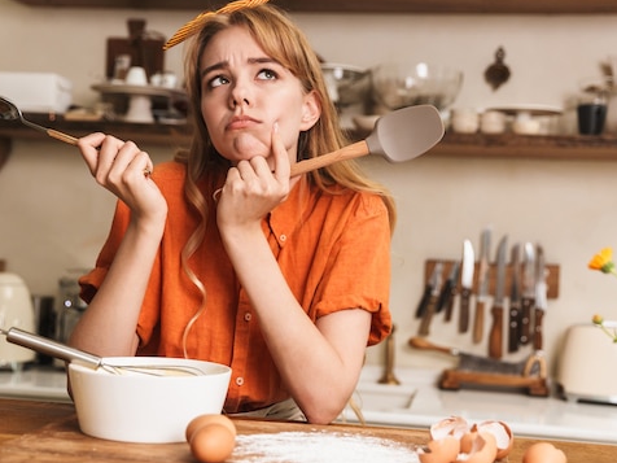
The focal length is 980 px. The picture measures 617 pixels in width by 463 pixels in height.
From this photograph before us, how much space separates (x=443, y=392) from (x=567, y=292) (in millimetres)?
422

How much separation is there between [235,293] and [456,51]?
1.34m

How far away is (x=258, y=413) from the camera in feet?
4.82

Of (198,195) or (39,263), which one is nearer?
(198,195)

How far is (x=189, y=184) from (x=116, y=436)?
647mm

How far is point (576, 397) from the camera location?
2.38 metres

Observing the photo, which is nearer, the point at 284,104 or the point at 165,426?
the point at 165,426

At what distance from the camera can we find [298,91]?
1.55 metres

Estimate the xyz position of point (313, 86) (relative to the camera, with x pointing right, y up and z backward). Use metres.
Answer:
(0.01, 0.24, -1.59)

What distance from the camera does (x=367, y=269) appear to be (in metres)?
1.43

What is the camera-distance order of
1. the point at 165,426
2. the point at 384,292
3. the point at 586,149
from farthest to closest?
1. the point at 586,149
2. the point at 384,292
3. the point at 165,426

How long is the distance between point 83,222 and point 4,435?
171cm

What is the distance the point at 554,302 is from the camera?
2.56m

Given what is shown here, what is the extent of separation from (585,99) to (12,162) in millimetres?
1571

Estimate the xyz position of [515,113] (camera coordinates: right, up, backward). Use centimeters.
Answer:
(52, 30, -246)

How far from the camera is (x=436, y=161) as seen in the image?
8.58 ft

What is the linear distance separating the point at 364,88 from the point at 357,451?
170 centimetres

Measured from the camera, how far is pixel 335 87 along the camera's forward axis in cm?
246

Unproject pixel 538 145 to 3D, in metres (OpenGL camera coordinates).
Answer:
(0.56, 0.21, -2.39)

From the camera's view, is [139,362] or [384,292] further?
[384,292]

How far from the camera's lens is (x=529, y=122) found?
2.43m

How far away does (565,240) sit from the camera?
2.57m

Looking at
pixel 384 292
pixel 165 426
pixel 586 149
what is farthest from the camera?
pixel 586 149
